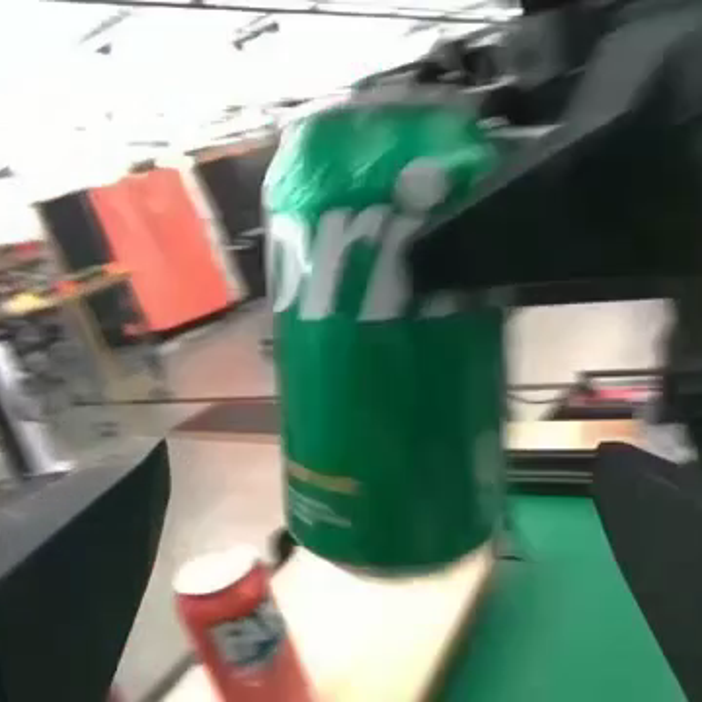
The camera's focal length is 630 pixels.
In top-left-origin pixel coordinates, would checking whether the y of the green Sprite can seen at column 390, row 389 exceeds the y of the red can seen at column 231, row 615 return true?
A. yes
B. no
B
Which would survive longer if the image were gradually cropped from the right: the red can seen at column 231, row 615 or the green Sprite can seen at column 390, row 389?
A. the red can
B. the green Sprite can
A
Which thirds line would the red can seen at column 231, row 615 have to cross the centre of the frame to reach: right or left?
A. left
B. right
B
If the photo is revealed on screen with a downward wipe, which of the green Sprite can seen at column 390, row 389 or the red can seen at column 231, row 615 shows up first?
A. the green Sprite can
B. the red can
A
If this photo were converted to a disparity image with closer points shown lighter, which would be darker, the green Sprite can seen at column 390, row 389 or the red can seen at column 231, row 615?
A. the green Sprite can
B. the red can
B
